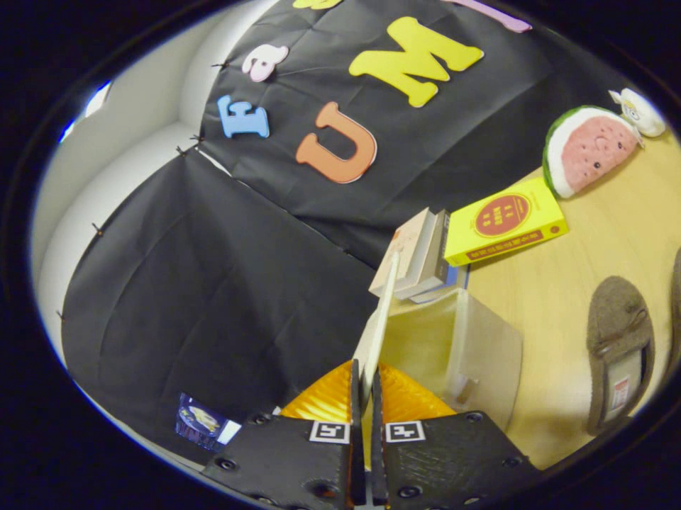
Does the yellow book near [504, 220] appear closer to the camera than the spot at pixel [282, 256] in this picture? Write 1 for yes and 0 for no.

1

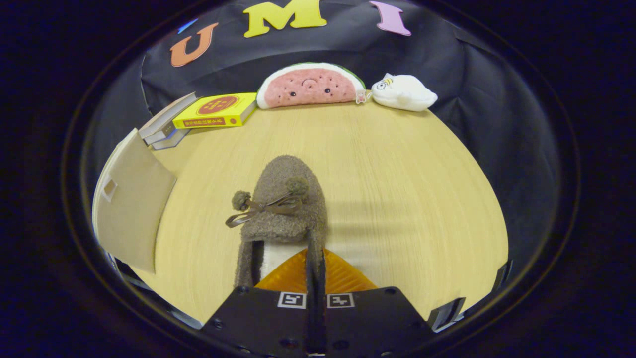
Does the spot at pixel [231, 176] appear closer to the camera than the small white plush animal near [403, 92] in this picture? Write 1 for yes and 0 for no.

1

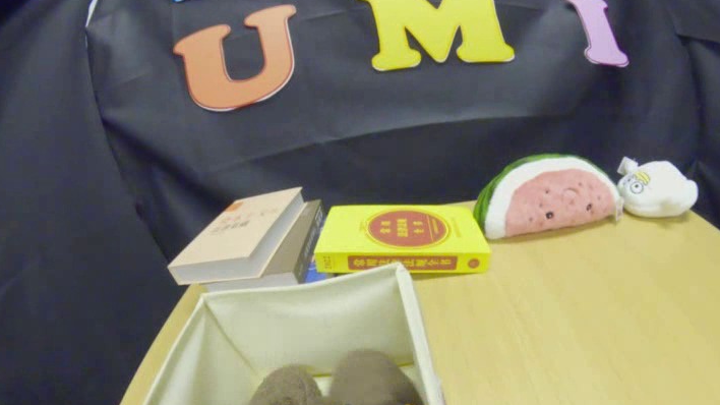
Does the spot at pixel [286, 360] appear closer to the camera than the cream fabric storage box near [187, 384] in this picture? Write 1 for yes and 0 for no.

0

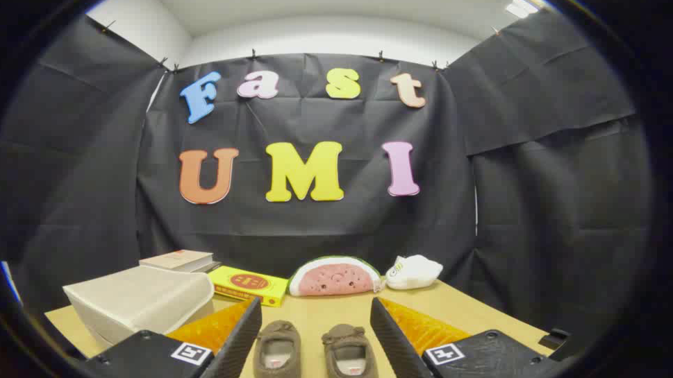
Does the spot at pixel [381, 147] appear closer to the camera than the watermelon-slice plush near [335, 276] in this picture? Write 1 for yes and 0 for no.

0

